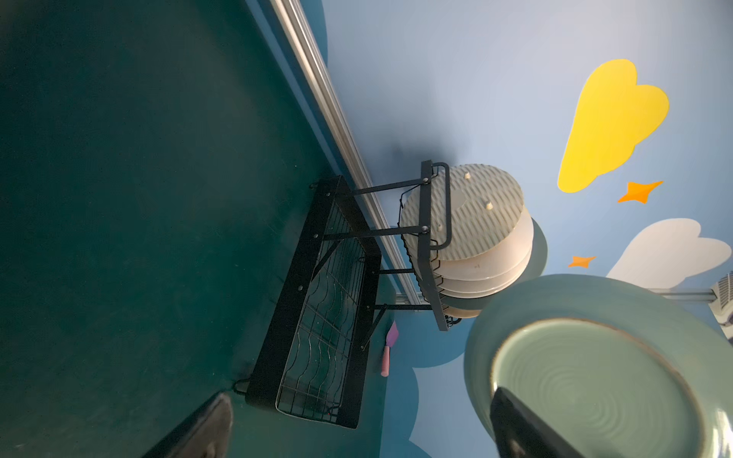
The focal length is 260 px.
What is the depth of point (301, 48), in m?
0.405
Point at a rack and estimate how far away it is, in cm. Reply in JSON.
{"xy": [309, 373], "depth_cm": 49.3}
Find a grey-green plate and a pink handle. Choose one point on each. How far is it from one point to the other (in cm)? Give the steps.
Grey-green plate: pixel (614, 365), depth ≈ 19.9 cm
Pink handle: pixel (385, 357), depth ≈ 82.9 cm
Difference across the image ≈ 26.1 cm
Depth difference = 82.9 − 19.9 = 63.0 cm
Distance = √(difference across the image² + depth difference²) = √(26.1² + 63.0²) = 68.2 cm
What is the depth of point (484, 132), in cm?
50.5
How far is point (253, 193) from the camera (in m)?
0.391
